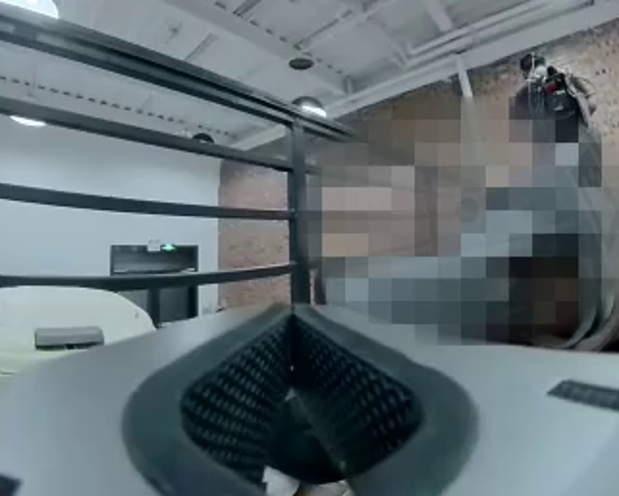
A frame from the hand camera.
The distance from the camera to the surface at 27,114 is 0.480 meters.
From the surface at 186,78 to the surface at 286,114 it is 0.462 meters.
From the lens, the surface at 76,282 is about 0.600 meters away.
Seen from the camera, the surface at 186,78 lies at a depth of 0.781 meters.
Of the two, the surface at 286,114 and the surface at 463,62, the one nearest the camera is the surface at 286,114.
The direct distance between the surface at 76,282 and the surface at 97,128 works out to 0.405 meters.
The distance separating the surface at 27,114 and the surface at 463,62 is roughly 4.641 meters.
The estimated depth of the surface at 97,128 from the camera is 0.616 meters.
